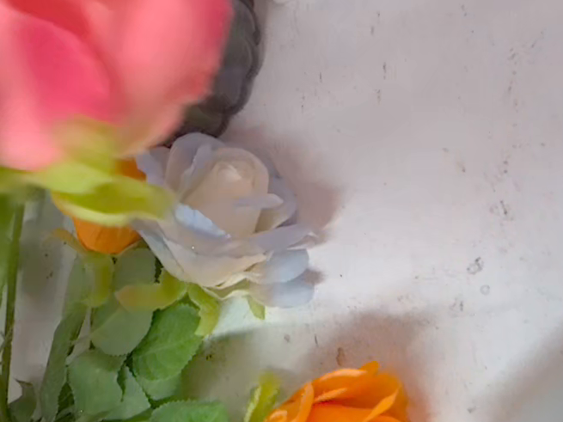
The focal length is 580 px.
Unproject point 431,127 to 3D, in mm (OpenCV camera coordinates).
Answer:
(58, -31, 232)

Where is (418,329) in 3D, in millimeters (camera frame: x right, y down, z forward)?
(51, 42, 226)

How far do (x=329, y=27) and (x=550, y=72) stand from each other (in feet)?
0.315

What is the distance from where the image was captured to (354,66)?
253 mm

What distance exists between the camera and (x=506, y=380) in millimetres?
207

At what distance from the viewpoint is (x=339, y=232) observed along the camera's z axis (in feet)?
0.819

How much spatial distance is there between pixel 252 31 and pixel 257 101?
3.1 cm

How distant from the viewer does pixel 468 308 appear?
217mm

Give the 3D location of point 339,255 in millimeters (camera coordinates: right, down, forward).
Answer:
(24, 17, 248)

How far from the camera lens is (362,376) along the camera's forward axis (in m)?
0.211

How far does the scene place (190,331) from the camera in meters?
0.258

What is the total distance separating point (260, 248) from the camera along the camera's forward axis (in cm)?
22.5

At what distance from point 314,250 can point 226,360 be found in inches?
2.65

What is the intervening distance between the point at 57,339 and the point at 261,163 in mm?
147

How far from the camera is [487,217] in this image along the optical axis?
0.712ft

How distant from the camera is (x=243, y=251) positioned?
0.222 metres
